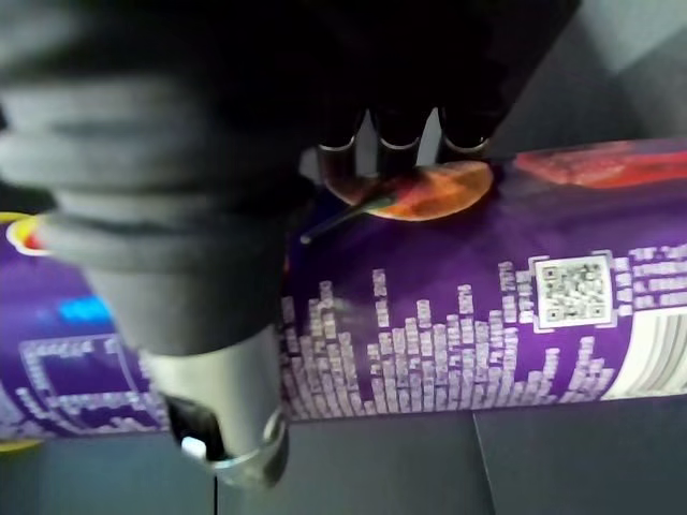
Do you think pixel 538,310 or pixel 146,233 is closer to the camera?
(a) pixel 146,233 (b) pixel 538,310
a
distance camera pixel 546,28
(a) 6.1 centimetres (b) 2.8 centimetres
a
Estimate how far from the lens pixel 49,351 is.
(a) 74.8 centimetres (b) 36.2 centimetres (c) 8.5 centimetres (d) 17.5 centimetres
c
